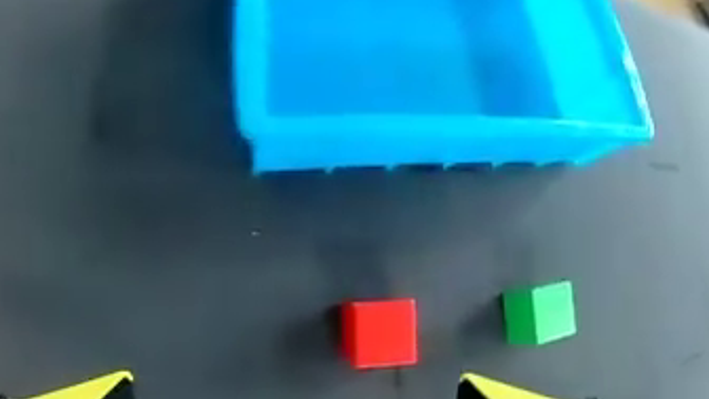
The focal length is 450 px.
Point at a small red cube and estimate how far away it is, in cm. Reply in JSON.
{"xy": [380, 334], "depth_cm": 19.4}
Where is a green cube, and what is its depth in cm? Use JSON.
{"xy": [539, 313], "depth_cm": 20.2}
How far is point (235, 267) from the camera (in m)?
0.222
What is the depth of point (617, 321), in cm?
23.7
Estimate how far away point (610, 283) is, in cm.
24.2
